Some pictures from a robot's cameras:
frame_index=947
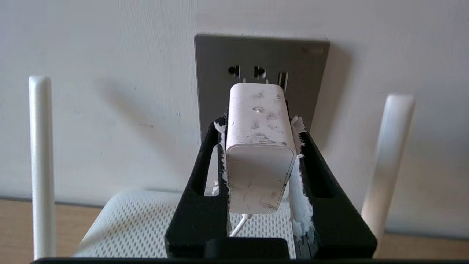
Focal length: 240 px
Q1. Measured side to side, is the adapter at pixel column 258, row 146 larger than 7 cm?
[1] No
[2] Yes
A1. 1

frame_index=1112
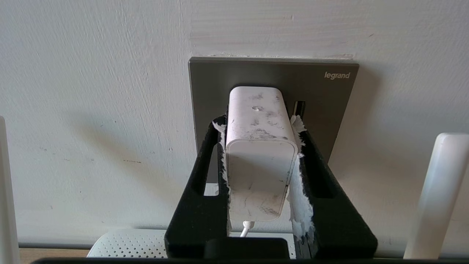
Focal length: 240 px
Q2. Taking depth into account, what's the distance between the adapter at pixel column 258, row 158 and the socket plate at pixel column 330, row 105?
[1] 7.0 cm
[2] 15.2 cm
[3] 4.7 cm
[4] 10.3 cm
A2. 1

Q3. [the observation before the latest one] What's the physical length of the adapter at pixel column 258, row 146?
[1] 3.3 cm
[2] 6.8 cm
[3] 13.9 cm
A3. 2

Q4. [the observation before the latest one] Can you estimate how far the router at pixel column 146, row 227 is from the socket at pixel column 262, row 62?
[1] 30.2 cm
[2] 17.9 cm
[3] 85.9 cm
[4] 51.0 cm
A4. 2

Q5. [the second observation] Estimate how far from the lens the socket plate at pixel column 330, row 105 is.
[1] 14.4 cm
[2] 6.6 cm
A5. 1

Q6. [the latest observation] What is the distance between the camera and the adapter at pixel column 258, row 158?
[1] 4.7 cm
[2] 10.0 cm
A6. 2

